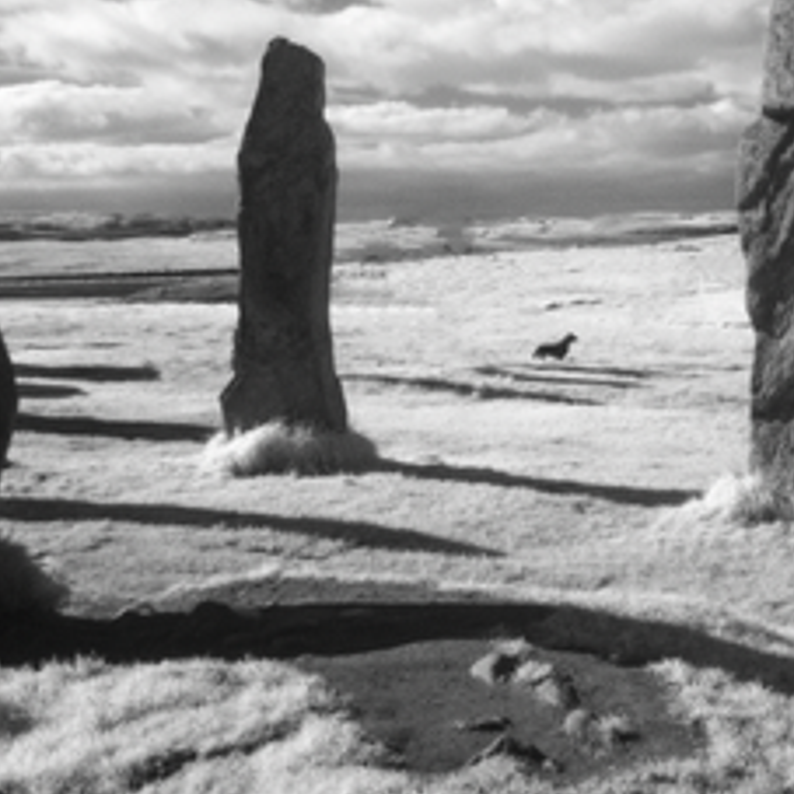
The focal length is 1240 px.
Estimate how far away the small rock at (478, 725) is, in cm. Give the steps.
Edge pixels: (454, 726), (509, 723)
True size: about 27.3 cm
Size in pixels = sqrt((509 - 454)^2 + (726 - 723)^2) = 55 px
Distance from the camera = focal length * true size / size in pixels = 1240 * 27.3 / 55 = 615.5 cm
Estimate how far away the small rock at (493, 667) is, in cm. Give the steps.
Edge pixels: (470, 666), (517, 666)
True size: about 26.8 cm
Size in pixels = 517 - 470 = 47 px
Distance from the camera = focal length * true size / size in pixels = 1240 * 26.8 / 47 = 707.1 cm
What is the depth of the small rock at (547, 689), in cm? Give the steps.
Edge pixels: (521, 664), (577, 706)
True size: about 37.9 cm
Size in pixels = sqrt((577 - 521)^2 + (706 - 664)^2) = 70 px
Distance from the camera = focal length * true size / size in pixels = 1240 * 37.9 / 70 = 671.4 cm
